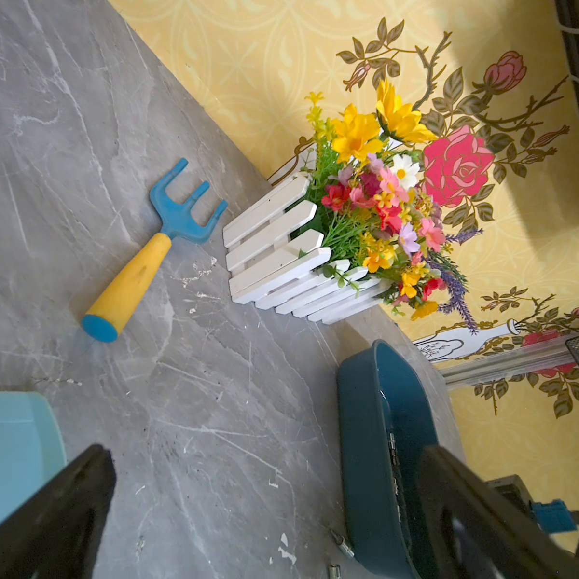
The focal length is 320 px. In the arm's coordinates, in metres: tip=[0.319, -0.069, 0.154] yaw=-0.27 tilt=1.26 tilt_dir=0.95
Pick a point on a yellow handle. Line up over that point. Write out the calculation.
Yellow handle: at (109, 314)
Spot straight below the gripper: (64, 499)
Gap right in the picture ~ -0.014 m, ignoring height (the point only appears right of the landing spot because of the viewpoint)
Gap up in the picture ~ 0.095 m
Picture right, in the arm's axes = (cos(yaw), sin(yaw)) = (cos(-0.27), sin(-0.27)) = (0.964, -0.267)
Picture up, in the arm's axes = (-sin(yaw), cos(yaw)) = (0.267, 0.964)
Move = gap right * picture right + gap up * picture up = -0.014 * (0.964, -0.267) + 0.095 * (0.267, 0.964) = (0.012, 0.095) m
Target = tip + move = (0.319, -0.069) + (0.012, 0.095) = (0.331, 0.026) m
Length of the move = sqrt(0.012**2 + 0.095**2) = 0.096 m
Lined up already (within 0.02 m)? 0.096 >= 0.02, so no
